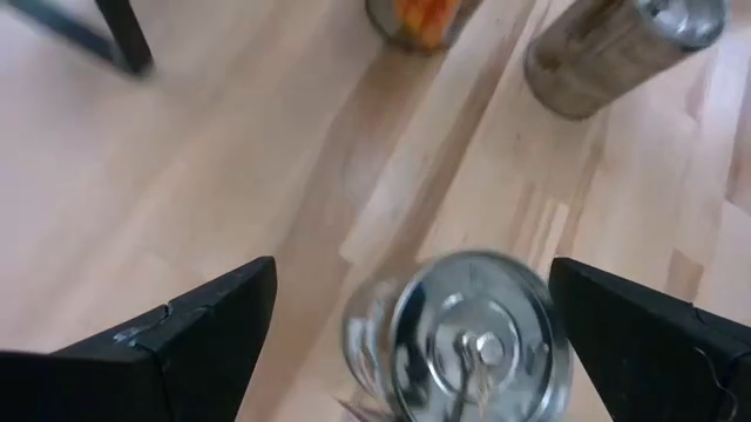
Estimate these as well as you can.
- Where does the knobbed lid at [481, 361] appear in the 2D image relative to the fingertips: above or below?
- below
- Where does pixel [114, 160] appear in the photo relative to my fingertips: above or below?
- above
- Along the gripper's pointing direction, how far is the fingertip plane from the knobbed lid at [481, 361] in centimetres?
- 1.8 cm
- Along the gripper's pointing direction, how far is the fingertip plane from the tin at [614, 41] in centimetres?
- 15.0 cm
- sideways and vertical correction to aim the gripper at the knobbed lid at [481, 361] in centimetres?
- 2.9 cm to the right, 4.5 cm down
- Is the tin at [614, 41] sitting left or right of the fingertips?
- right
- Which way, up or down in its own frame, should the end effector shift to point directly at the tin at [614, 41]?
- up
